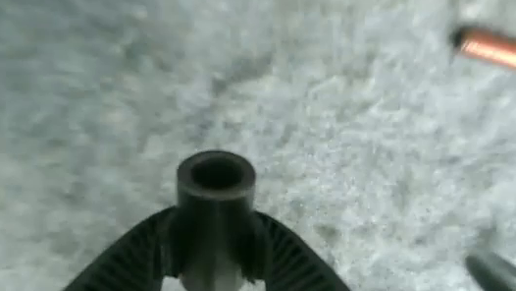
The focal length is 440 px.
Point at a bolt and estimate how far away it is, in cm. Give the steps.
Pixel: (499, 51)
Endpoints: (493, 62), (500, 34)
Span in pixels = sqrt((500 - 493)^2 + (62 - 34)^2) = 29 px
Actual span ≈ 1.1 cm
Distance from the camera = focal length * actual span / span in pixels = 440 * 1.1 / 29 = 16.7 cm
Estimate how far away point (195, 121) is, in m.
0.18
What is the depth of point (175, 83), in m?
0.18
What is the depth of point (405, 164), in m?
0.18
